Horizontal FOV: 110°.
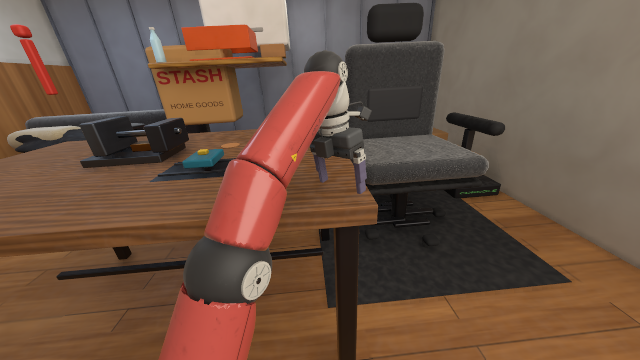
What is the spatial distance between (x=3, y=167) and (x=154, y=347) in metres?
0.948

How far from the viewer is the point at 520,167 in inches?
75.57

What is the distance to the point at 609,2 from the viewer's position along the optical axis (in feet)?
4.258

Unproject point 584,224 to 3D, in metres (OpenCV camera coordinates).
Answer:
(1.742, 0.293, 1.500)

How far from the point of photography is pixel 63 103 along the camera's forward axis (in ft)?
8.953

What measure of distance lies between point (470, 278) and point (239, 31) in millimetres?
2231

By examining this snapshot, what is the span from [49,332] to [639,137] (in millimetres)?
3177

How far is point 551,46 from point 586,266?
1.477 metres

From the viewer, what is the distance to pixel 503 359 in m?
0.905

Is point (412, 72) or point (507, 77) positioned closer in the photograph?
point (412, 72)

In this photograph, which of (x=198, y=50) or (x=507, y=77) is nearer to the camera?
(x=198, y=50)

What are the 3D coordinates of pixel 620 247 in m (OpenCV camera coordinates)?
(1.758, 0.395, 1.332)

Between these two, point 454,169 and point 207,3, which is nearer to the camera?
point 454,169

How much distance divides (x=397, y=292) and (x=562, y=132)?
1.626m

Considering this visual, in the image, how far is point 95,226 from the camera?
0.471 meters

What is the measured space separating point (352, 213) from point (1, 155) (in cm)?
348.8

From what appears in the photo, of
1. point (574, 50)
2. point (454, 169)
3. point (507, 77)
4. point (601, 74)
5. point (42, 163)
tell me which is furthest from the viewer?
point (507, 77)

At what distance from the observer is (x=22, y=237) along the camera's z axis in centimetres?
45.8

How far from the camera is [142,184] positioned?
2.175ft

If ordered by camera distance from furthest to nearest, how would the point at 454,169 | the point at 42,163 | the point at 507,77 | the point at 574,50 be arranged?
the point at 507,77, the point at 574,50, the point at 454,169, the point at 42,163

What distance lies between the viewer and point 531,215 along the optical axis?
5.797 feet

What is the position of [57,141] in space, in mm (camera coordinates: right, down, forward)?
(-2314, -339, 2007)

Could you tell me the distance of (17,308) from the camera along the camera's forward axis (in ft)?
4.053
